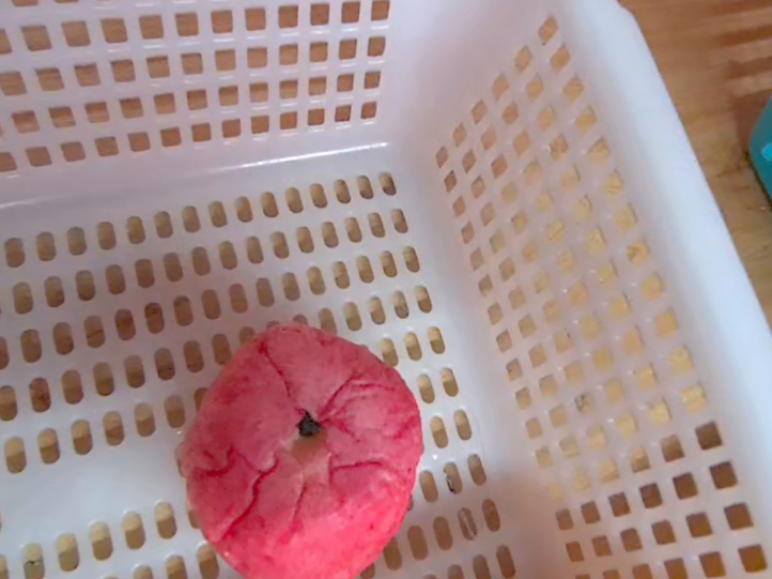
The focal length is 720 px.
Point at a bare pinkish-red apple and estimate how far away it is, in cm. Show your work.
Position in the image: (302, 441)
Edges: (209, 391), (396, 531)
Apparent size = √((396 - 209)² + (531 - 391)²) = 234 px
Real size ≈ 6.1 cm
Distance = focal length × real size / apparent size = 720 × 6.1 / 234 = 18.8 cm
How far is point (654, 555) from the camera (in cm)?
21.6
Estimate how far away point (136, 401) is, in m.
0.24
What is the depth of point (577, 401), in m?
0.24
